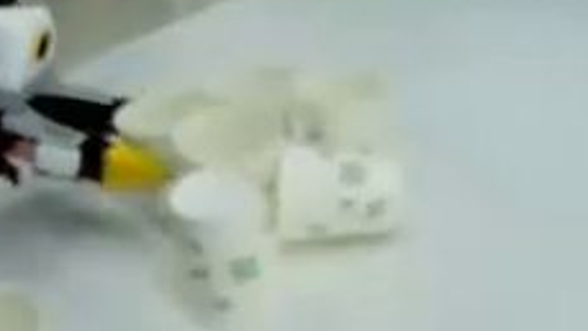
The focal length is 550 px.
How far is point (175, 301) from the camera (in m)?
0.330
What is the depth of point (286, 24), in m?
0.840
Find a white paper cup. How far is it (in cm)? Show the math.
Pixel: (222, 137)
Opposite edges: (173, 144), (283, 144)
Apparent size = 283 - 173 = 110 px
True size ≈ 7.1 cm
Distance from the camera = focal length × true size / apparent size = 550 × 7.1 / 110 = 35.5 cm
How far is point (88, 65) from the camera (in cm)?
74.0
